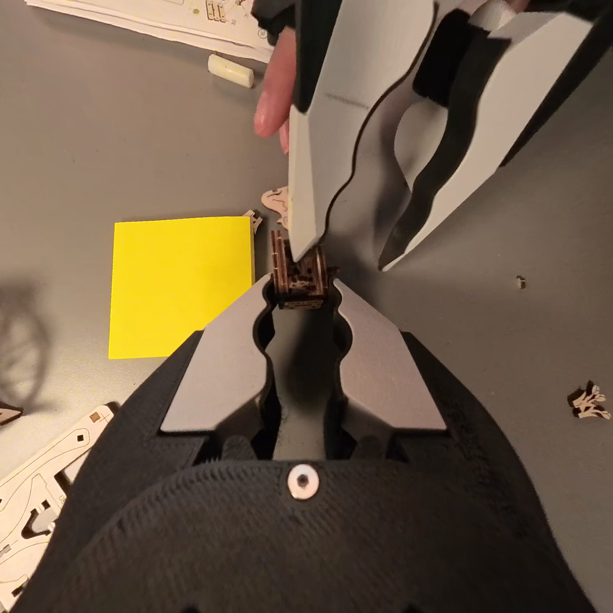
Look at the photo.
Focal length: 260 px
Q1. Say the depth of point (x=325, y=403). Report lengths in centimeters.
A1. About 14.6 centimeters

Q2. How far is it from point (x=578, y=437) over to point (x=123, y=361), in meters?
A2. About 0.264 meters

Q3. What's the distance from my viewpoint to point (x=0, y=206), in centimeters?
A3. About 15.1 centimeters

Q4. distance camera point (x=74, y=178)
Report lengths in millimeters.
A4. About 156 millimeters

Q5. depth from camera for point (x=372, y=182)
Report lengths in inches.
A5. About 6.5 inches

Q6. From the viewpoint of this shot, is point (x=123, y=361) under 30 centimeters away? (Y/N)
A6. Y

